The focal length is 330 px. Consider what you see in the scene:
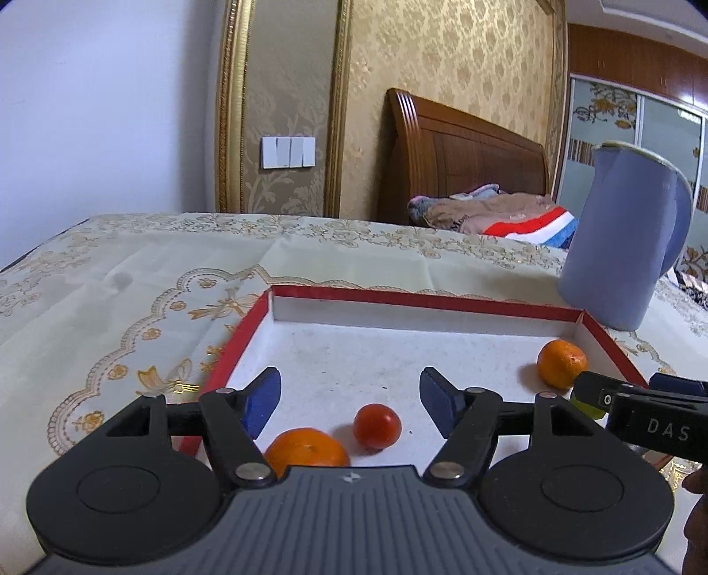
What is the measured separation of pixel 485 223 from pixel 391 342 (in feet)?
2.872

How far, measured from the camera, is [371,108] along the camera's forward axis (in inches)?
40.97

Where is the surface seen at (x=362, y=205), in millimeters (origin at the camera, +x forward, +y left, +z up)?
(1184, -45, 323)

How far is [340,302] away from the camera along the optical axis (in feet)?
0.921

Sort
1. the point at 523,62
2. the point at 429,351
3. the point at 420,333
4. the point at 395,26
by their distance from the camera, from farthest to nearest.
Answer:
the point at 523,62 → the point at 395,26 → the point at 420,333 → the point at 429,351

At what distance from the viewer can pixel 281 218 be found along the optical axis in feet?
1.890

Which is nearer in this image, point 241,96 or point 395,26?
point 241,96

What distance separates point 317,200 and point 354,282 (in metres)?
0.704

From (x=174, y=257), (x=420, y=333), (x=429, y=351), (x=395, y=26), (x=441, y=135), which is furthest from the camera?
(x=441, y=135)

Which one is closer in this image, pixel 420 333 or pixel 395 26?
pixel 420 333

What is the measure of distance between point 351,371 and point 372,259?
21.9cm

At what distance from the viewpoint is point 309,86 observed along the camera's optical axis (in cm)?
81.8

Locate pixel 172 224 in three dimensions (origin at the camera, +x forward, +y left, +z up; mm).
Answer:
(519, 315, 122)

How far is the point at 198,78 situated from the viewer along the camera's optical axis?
679 mm

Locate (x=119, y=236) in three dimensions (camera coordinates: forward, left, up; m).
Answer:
(0.459, 0.394, 0.098)

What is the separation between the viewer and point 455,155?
1.304m

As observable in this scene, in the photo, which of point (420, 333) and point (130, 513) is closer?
point (130, 513)

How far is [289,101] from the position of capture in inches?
31.58

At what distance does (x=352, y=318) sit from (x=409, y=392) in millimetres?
87

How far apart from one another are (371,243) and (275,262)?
0.156m

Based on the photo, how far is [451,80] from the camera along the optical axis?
124.7 cm

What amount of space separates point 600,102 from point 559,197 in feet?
4.024

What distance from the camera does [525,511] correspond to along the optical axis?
0.143ft
